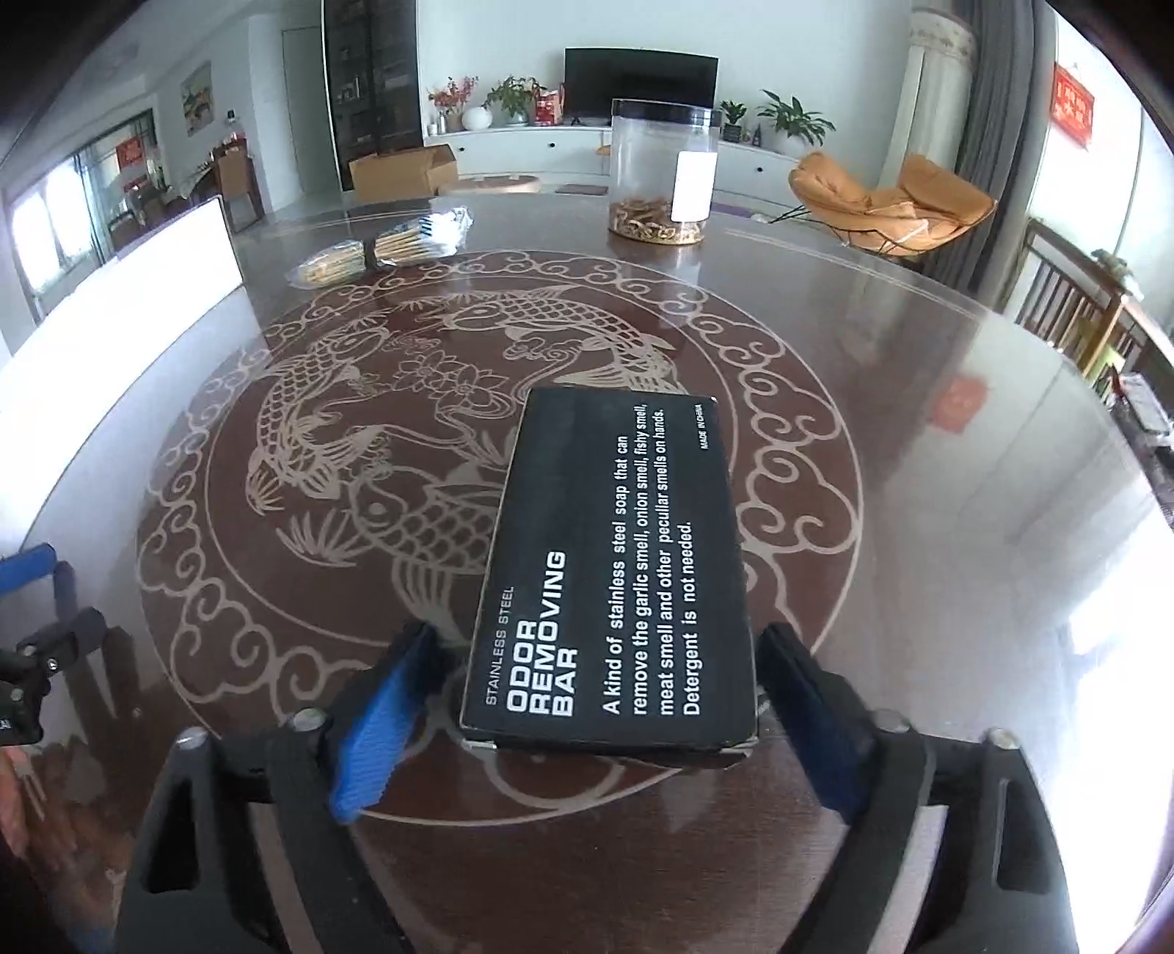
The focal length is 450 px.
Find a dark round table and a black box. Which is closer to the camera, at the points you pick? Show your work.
Dark round table: pixel (918, 456), depth ≈ 17.7 cm
Black box: pixel (617, 558), depth ≈ 10.9 cm
Compare the depths: 10.9 < 17.7
Closer: black box
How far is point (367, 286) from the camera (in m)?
0.267
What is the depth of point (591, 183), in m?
2.166
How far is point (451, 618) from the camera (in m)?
0.126
